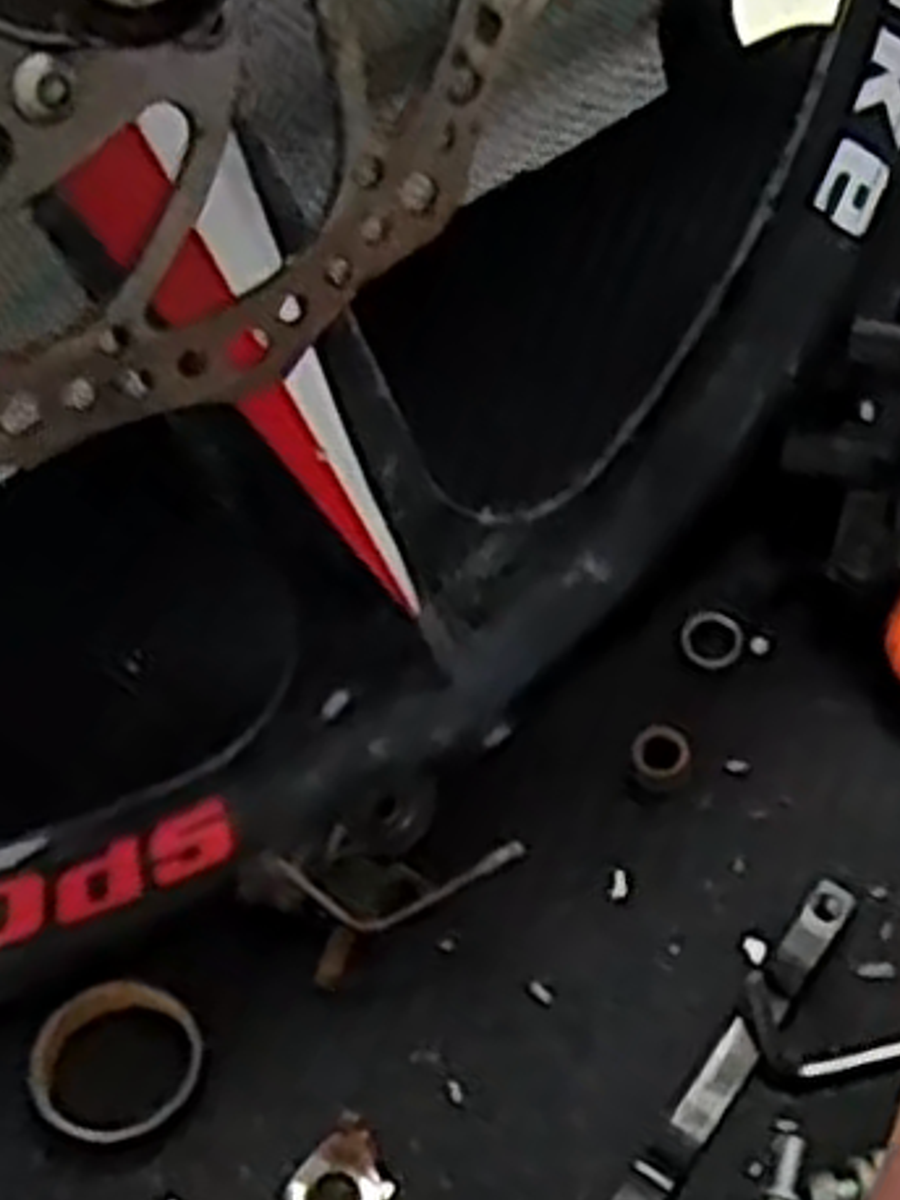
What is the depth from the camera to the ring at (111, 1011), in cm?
32.9
